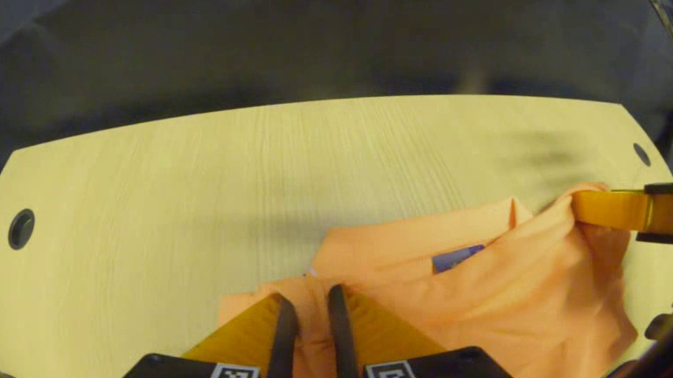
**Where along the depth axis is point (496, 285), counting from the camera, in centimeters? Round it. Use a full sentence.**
The range from the camera to point (496, 285) is 16 centimeters.

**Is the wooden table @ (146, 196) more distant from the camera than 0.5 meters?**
No.

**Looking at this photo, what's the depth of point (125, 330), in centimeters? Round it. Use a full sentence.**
Relative to the camera, point (125, 330) sits at a depth of 14 centimeters.

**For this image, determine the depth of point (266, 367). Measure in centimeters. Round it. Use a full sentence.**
The estimated depth of point (266, 367) from the camera is 7 centimeters.

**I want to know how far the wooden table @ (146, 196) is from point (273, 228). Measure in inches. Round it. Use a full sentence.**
A straight line from the wooden table @ (146, 196) to point (273, 228) would be 5 inches long.

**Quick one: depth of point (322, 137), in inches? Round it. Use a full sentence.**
From where the picture was taken, point (322, 137) is about 11 inches away.

